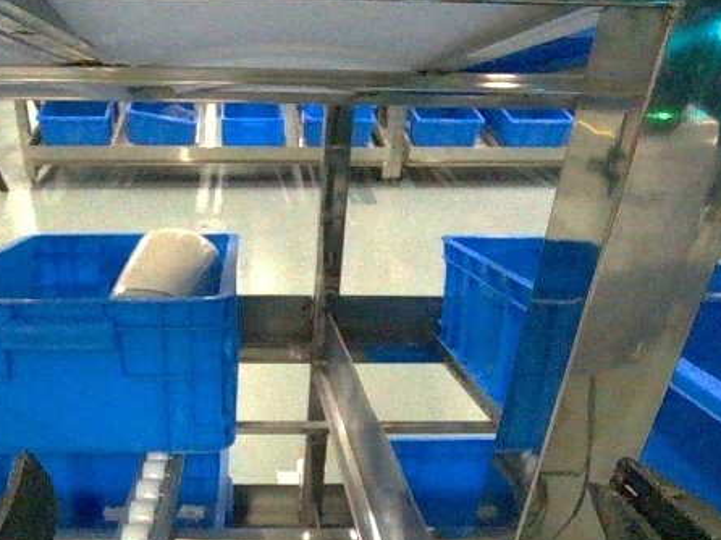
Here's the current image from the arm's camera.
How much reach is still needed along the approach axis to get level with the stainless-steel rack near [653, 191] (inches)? 4.1 in
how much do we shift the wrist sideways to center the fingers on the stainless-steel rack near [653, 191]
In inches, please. 3.9 in to the right
